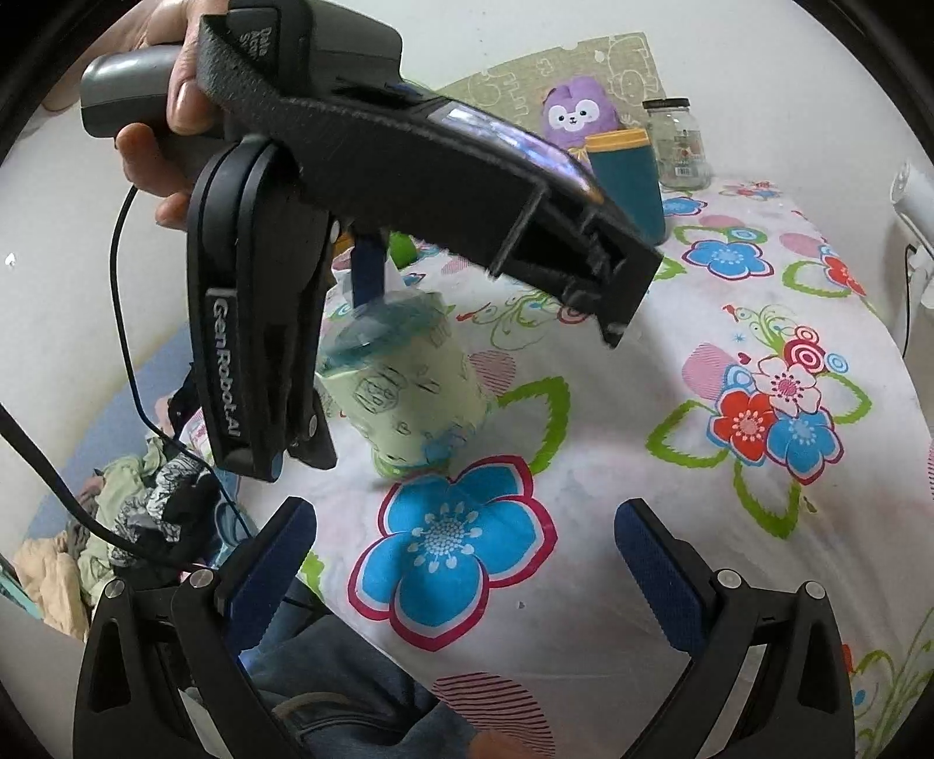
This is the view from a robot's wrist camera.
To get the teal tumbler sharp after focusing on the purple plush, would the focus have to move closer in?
yes
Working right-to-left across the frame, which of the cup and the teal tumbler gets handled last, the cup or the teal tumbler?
the cup
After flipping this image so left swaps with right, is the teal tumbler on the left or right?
left
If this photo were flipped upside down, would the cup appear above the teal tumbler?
yes
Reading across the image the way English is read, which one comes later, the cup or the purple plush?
the purple plush
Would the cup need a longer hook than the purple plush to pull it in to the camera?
no
